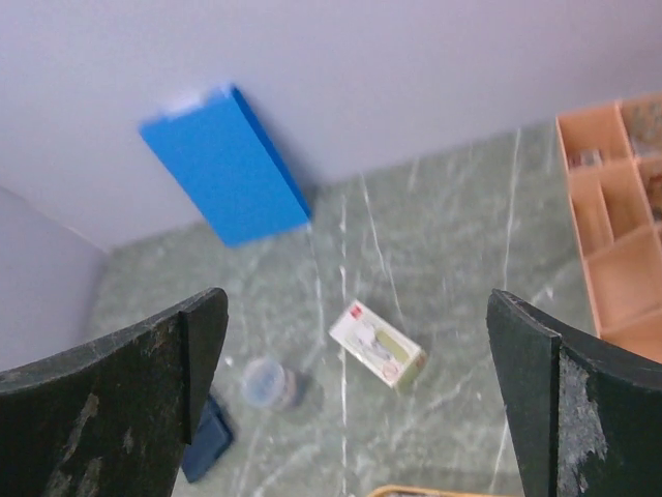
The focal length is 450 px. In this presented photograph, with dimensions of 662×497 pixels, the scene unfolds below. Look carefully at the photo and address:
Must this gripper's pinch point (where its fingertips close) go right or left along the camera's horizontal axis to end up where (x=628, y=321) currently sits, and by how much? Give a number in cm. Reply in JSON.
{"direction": "right", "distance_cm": 27.3}

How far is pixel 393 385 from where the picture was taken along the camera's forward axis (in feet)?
1.598

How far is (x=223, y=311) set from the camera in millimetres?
159

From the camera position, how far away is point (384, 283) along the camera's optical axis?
1.959 feet

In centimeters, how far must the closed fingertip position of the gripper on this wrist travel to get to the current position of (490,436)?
38.3

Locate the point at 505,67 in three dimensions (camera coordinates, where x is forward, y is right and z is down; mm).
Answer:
(535, 216, -224)

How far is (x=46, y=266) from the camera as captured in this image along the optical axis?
82.6cm

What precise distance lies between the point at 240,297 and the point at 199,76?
318 millimetres

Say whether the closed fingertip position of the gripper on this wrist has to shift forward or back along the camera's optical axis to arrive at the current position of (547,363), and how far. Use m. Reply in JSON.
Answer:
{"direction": "back", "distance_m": 0.054}

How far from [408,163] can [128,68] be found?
392 millimetres

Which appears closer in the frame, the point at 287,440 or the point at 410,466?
the point at 410,466

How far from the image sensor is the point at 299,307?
642 millimetres

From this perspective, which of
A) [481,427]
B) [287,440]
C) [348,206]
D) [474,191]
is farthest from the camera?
[348,206]

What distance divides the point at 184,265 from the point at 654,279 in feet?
2.249

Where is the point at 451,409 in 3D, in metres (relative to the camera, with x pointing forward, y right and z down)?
(0.481, 0.133, 0.176)

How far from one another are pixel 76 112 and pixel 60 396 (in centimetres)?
67.9

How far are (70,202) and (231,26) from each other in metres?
0.481

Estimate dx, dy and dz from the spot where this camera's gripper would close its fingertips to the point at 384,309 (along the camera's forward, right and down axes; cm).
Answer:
(43.0, 6.2, 6.0)

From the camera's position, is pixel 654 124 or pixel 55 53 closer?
pixel 654 124

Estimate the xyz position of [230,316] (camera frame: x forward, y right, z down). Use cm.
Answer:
(69.3, -15.0, 10.2)

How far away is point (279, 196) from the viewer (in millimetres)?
678

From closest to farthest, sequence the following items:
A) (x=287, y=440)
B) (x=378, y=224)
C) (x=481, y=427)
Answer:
(x=481, y=427)
(x=287, y=440)
(x=378, y=224)

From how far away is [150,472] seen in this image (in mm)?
106

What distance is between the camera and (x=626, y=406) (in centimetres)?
6.5

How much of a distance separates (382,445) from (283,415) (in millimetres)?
138

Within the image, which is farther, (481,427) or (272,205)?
(272,205)

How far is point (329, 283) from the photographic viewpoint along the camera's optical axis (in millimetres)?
639
